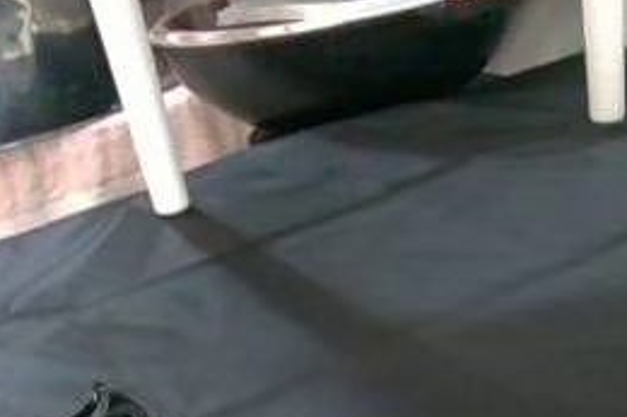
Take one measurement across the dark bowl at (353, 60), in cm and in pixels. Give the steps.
Physical size: about 27.7 cm
Opposite edges: (174, 71), (491, 53)
Apparent size = sqrt((491 - 174)^2 + (71 - 53)^2) = 318 px
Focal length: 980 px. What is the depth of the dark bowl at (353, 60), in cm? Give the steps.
Distance from the camera = focal length * physical size / apparent size = 980 * 27.7 / 318 = 85.4 cm
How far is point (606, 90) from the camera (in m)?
0.668
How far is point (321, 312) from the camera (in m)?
0.492
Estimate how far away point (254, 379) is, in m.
0.444
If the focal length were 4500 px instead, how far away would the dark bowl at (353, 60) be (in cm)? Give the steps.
Distance from the camera = focal length * physical size / apparent size = 4500 * 27.7 / 318 = 392.0 cm
